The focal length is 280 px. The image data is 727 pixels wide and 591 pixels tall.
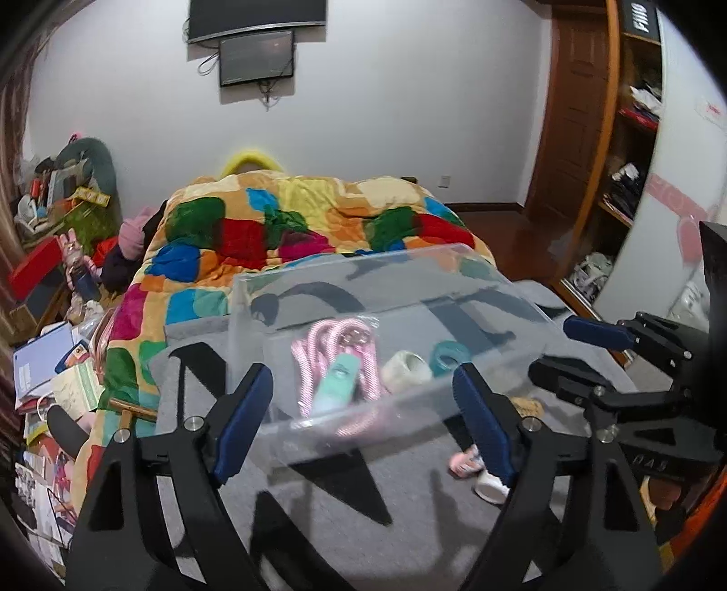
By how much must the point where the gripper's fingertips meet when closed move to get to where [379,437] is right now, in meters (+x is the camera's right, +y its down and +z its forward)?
(0.012, 0.072, 0.059)

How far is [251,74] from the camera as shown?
1000 millimetres

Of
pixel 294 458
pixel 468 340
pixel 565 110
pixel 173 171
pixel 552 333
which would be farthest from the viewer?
pixel 565 110

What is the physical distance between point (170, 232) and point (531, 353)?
707mm

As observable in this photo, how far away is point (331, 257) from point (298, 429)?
1.329 ft

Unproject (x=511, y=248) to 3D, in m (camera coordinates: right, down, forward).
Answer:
(1.011, -0.315, 1.700)

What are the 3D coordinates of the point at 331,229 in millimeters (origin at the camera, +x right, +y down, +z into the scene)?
(-92, -183, 765)

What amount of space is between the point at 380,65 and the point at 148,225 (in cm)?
146.7

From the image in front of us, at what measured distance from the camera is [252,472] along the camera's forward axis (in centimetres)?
16.8

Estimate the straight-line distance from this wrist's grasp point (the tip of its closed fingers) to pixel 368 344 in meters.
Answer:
0.115

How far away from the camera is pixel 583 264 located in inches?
46.67

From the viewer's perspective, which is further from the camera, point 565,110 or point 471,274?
point 565,110

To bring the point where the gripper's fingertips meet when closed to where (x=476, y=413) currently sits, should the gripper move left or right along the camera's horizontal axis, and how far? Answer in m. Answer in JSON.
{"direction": "right", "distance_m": 0.040}

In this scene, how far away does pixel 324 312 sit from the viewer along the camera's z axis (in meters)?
0.296

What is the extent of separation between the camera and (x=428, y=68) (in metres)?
1.286

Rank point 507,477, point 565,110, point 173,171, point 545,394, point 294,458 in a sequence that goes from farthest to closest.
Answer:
point 565,110, point 173,171, point 545,394, point 294,458, point 507,477

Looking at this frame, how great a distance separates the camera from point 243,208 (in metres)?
0.625

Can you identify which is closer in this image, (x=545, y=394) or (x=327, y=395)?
(x=327, y=395)

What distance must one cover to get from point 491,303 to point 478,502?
0.199 meters

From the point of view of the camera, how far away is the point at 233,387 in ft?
0.489

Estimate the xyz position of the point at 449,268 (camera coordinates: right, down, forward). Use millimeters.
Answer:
(101, -30, 319)

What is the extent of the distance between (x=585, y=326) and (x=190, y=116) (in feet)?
5.717

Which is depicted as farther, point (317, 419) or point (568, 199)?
point (568, 199)

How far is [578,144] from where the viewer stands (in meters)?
1.369

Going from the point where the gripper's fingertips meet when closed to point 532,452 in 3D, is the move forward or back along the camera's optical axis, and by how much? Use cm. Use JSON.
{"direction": "back", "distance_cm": 7.3}

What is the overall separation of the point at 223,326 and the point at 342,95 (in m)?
1.467

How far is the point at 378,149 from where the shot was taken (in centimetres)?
159.1
